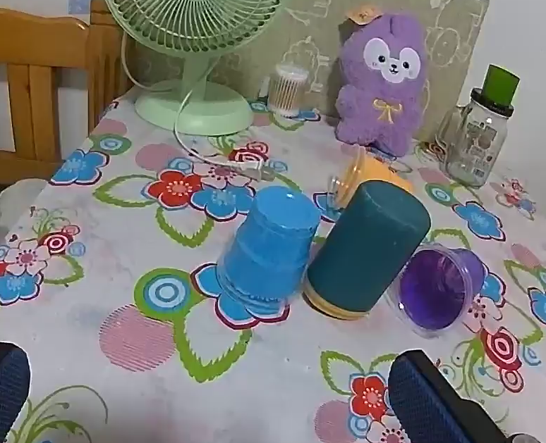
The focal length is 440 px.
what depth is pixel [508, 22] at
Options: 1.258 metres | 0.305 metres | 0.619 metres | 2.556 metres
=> 0.619 metres
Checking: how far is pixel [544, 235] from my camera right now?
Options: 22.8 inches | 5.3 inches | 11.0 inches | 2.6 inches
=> 22.8 inches
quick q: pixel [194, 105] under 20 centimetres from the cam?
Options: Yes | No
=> No
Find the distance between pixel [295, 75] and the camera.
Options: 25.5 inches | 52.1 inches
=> 25.5 inches
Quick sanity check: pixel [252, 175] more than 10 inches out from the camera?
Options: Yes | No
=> Yes
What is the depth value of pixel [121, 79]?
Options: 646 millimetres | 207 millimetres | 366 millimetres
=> 646 millimetres
